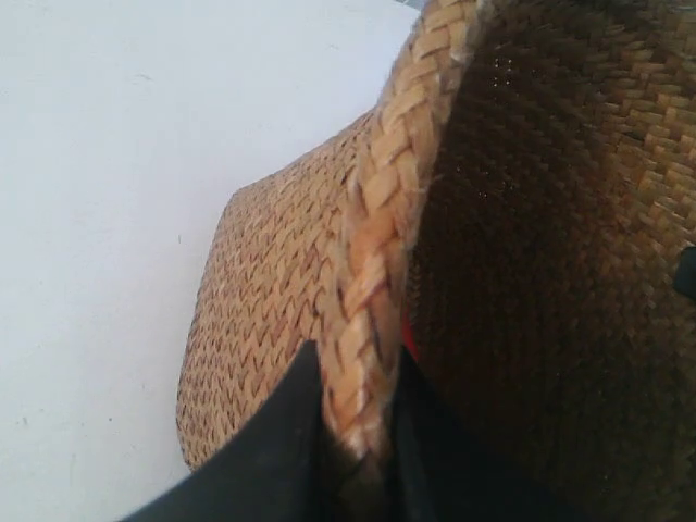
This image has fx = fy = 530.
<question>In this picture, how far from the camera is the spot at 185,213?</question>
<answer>about 13.4 inches</answer>
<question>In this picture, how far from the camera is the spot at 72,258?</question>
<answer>about 11.5 inches</answer>
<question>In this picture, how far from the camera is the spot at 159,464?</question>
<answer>about 11.3 inches</answer>
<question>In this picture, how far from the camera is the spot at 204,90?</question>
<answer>about 14.8 inches</answer>
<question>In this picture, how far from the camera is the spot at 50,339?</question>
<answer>about 10.8 inches</answer>
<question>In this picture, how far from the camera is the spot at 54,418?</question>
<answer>about 10.5 inches</answer>
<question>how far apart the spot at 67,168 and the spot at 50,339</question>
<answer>about 3.8 inches</answer>
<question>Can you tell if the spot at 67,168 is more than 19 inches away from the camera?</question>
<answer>no</answer>
